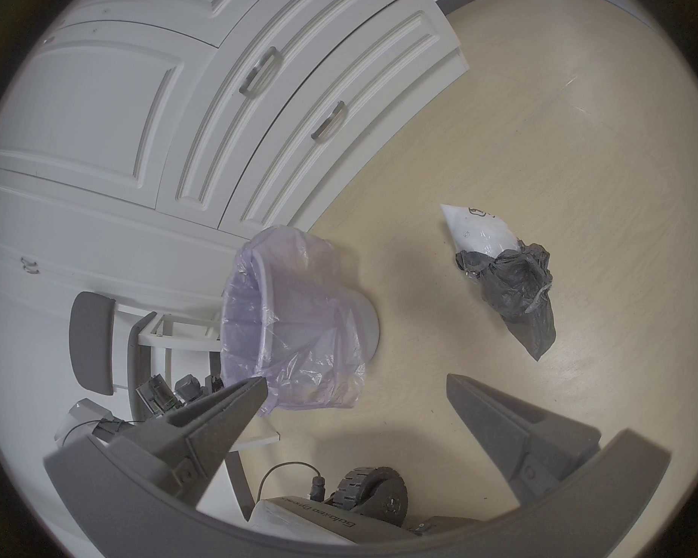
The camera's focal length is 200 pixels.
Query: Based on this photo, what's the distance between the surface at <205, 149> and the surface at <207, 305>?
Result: Approx. 25.1in
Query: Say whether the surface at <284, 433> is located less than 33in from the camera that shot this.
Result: Yes
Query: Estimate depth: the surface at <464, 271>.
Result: Approx. 11.2in
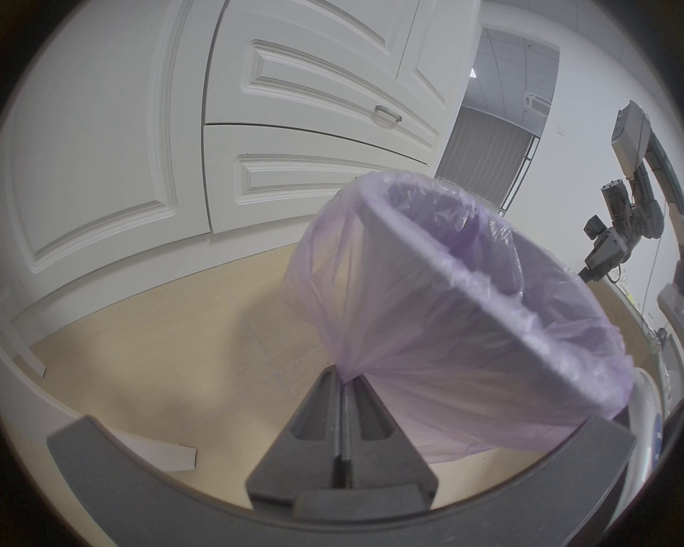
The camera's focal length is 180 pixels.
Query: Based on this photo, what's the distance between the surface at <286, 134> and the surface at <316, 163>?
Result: Approx. 3.7in
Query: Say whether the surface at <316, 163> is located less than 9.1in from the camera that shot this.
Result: No
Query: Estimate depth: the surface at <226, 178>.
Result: Approx. 9.8in
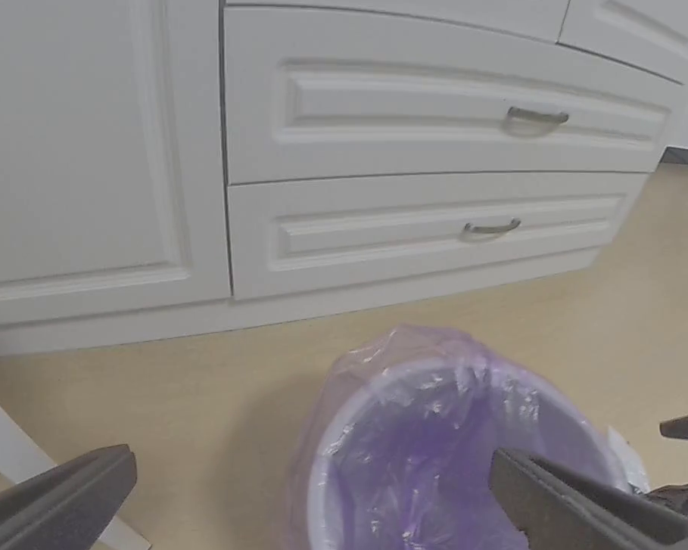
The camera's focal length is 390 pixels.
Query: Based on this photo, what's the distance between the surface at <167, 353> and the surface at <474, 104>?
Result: Approx. 21.1in
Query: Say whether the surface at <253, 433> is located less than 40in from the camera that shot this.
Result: Yes
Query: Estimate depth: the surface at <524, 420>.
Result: Approx. 12.0in
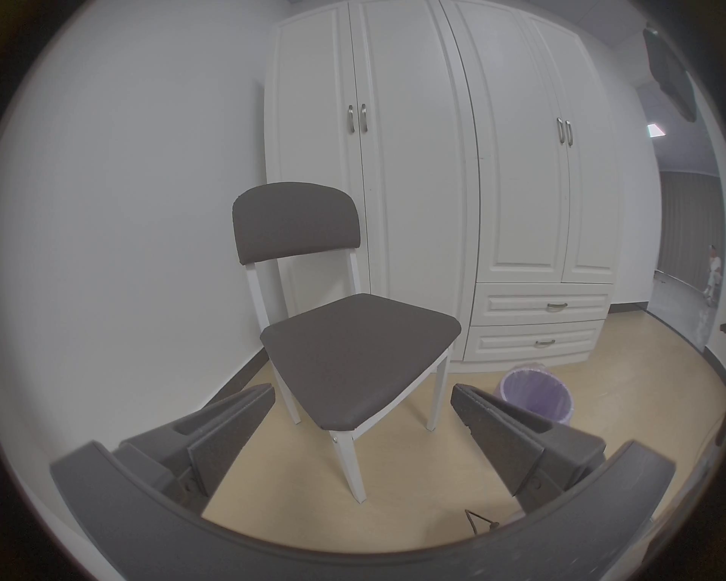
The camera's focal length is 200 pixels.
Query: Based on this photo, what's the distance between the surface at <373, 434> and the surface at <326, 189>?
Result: Approx. 32.2in
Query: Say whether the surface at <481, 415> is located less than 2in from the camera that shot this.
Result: No
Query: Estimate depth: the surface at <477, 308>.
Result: Approx. 27.3in
